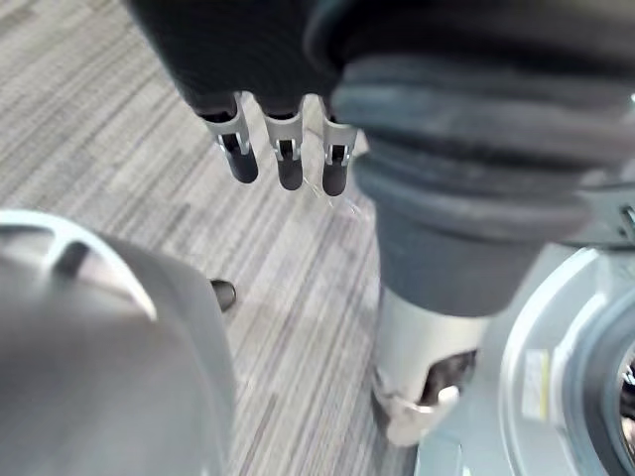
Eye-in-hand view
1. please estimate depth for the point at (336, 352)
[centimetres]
About 58.7 centimetres
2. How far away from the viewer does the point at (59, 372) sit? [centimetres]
About 12.9 centimetres
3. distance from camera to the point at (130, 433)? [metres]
About 0.106 metres
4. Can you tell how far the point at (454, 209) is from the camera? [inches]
About 2.7 inches
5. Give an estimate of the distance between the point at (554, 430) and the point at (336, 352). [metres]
About 0.343 metres
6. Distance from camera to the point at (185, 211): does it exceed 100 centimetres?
No
